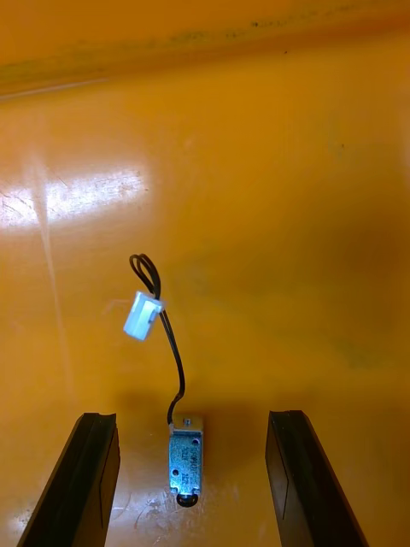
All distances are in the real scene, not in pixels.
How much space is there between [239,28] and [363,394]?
0.125 m

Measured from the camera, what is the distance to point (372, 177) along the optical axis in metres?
0.106

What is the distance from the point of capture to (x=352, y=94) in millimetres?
104

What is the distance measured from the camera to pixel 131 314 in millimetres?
63

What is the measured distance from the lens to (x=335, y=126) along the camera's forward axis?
0.105m

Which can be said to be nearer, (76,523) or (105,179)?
(76,523)

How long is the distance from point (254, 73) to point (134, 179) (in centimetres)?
5.0

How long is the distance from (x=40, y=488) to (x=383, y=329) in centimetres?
13.1

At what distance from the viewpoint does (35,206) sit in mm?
109

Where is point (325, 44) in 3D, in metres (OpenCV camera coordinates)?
(0.040, -0.068, 0.102)

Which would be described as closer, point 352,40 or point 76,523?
point 76,523

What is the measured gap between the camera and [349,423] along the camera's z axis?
0.371 feet

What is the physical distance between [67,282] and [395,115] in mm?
118

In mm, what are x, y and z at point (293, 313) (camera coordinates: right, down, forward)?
(32, 16, 110)

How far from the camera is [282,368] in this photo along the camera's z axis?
0.112 metres

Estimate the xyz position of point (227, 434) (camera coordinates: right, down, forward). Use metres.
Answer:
(0.011, 0.058, 0.115)

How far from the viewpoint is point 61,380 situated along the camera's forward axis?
11.4cm

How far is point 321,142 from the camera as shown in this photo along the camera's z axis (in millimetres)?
105

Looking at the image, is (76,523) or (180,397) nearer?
(76,523)

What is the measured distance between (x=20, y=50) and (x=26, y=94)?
0.013 meters

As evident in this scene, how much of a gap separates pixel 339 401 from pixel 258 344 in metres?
0.034
